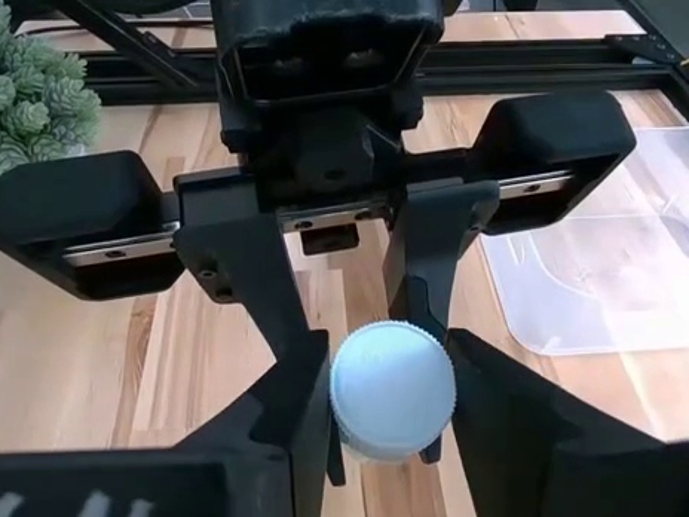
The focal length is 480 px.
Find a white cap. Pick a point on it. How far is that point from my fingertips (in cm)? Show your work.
Where the fingertips would meet: pixel (398, 349), depth ≈ 10.9 cm
White cap: pixel (392, 391), depth ≈ 9.0 cm
Forward = object depth - fingertip depth = 9.0 - 10.9 = -1.9 cm
Right of the fingertips ≈ -0.3 cm
Down from the fingertips ≈ 0.5 cm
Distance = √(forward² + right² + down²) = √((-1.9)² + (-0.3)² + 0.5²) = 2.0 cm
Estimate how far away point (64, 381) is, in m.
0.292
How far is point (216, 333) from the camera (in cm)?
31.5
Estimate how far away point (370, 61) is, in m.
0.125
